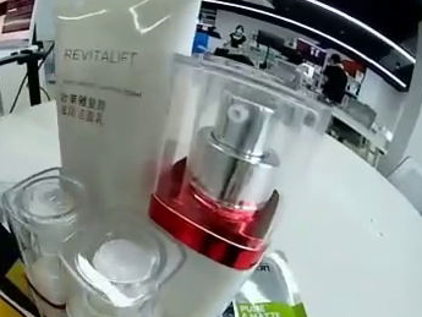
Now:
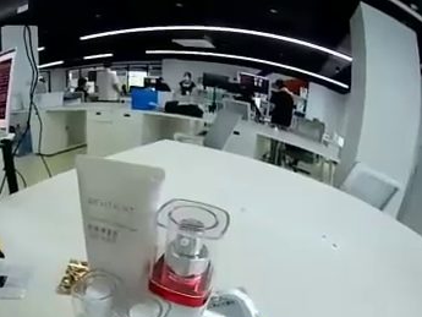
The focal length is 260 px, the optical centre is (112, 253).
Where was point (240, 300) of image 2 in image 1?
[277, 268]
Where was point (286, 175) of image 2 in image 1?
[334, 144]
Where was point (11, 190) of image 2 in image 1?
[32, 104]
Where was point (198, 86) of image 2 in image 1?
[252, 42]
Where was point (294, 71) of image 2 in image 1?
[352, 53]
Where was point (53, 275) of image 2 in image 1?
hidden
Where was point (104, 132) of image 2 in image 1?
hidden
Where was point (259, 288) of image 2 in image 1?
[301, 258]
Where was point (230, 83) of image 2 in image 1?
[285, 47]
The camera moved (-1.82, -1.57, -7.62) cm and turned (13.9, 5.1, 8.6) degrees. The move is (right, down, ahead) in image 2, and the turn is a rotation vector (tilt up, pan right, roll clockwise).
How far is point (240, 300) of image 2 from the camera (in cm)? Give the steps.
In image 1: (277, 268)
Lens distortion: too large to triangulate
Depth by eye ~ 29.6 cm
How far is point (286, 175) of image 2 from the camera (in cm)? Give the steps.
In image 1: (334, 144)
Lens distortion: too large to triangulate
Depth by eye ~ 78.1 cm
